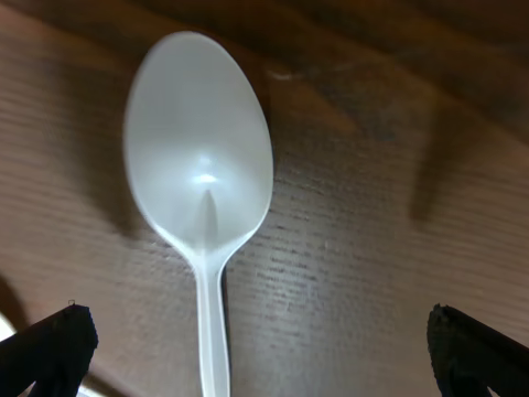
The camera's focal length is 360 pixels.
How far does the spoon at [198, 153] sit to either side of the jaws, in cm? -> 1.4 cm left
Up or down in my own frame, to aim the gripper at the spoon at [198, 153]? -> up
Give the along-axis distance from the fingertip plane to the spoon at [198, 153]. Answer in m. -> 0.017 m
